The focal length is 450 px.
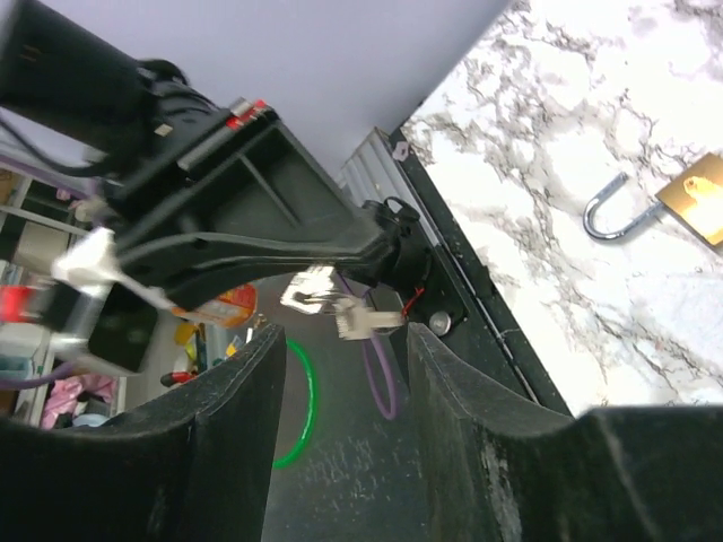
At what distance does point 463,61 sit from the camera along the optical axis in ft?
2.078

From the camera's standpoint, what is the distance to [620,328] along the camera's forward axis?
38.0 cm

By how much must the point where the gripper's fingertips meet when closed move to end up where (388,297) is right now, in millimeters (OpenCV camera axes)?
(38, 13, 453)

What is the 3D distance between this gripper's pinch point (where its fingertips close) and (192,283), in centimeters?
10.4

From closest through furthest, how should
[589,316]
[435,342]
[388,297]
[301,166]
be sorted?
1. [435,342]
2. [301,166]
3. [589,316]
4. [388,297]

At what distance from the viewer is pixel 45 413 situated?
67.31 inches

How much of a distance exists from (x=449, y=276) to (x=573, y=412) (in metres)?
0.205

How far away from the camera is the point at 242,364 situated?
0.343ft

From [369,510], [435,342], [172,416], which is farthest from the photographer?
[369,510]

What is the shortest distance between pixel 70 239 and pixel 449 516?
2.686 m

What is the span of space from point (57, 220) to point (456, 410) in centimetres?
265.3

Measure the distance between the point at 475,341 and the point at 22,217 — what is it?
242.7 cm

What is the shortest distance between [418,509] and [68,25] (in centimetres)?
49.4

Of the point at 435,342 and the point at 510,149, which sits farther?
the point at 510,149

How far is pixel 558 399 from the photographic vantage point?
403 mm

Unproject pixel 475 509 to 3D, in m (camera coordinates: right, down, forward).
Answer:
(0.016, 0.035, 0.064)

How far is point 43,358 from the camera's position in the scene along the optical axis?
191.0cm

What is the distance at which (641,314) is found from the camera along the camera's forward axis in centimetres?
37.1

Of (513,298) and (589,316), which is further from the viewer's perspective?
(513,298)

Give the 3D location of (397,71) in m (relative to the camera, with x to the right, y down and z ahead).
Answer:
(0.050, -0.310, 0.679)

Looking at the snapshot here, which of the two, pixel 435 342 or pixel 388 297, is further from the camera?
pixel 388 297

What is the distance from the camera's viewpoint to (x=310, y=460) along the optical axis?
619 millimetres

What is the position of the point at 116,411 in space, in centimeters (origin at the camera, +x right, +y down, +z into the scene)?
(-104.6, 58.4, 185.6)

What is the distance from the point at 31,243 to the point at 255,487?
2.630 meters

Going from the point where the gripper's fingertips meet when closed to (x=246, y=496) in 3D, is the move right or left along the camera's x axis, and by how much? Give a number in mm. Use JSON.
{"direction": "left", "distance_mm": 19}

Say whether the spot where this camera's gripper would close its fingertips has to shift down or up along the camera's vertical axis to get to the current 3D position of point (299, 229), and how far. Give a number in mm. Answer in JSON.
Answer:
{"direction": "up", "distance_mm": 38}

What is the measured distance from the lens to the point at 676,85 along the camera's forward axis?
15.96 inches
